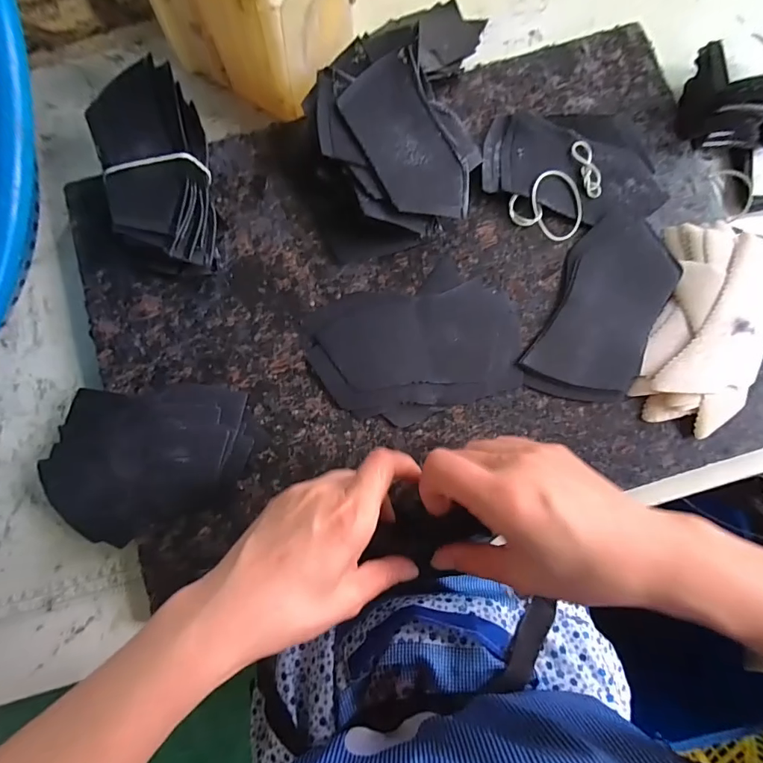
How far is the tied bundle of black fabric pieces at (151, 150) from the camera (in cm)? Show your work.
Edges: (148, 54), (201, 270)
Actual size ≈ 16.8 cm
Apparent size = √((201 − 148)² + (270 − 54)²) = 222 px
Focal length ≈ 430 px
Depth = focal length × actual size / apparent size = 430 × 16.8 / 222 = 32.5 cm
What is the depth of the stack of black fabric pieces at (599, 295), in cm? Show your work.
Edges: (645, 220), (563, 398)
Actual size ≈ 14.8 cm
Apparent size = √((645 − 563)² + (398 − 220)²) = 196 px
Depth = focal length × actual size / apparent size = 430 × 14.8 / 196 = 32.5 cm
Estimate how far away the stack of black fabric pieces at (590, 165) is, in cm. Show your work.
Edges: (481, 185), (667, 194)
Actual size ≈ 14.7 cm
Apparent size = √((667 − 481)² + (194 − 185)²) = 186 px
Depth = focal length × actual size / apparent size = 430 × 14.7 / 186 = 34.0 cm
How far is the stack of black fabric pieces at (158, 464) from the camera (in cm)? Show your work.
Edges: (37, 464), (246, 464)
Actual size ≈ 15.4 cm
Apparent size = 246 − 37 = 209 px
Depth = focal length × actual size / apparent size = 430 × 15.4 / 209 = 31.7 cm
